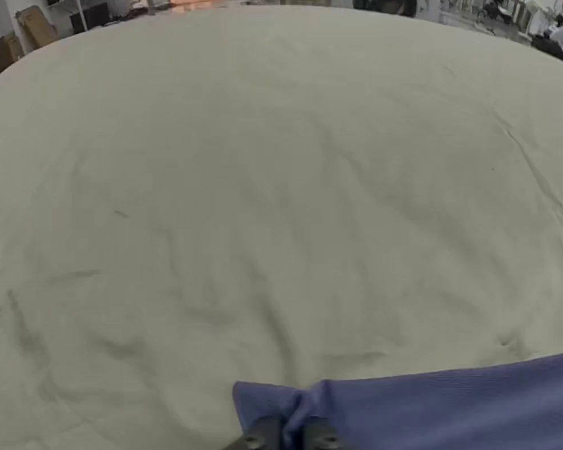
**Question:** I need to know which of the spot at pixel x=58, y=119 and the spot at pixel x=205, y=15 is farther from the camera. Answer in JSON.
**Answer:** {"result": "spot at pixel x=205, y=15"}

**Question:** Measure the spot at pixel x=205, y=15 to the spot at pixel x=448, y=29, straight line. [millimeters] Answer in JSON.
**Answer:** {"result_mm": 515}

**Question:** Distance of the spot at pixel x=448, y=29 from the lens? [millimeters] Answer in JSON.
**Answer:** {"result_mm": 576}

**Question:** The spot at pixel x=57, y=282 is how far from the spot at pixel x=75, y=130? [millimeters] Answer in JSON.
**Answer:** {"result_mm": 185}

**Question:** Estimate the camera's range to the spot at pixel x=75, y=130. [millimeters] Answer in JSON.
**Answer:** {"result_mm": 266}

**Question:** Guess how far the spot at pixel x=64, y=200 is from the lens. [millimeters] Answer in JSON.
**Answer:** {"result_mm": 194}

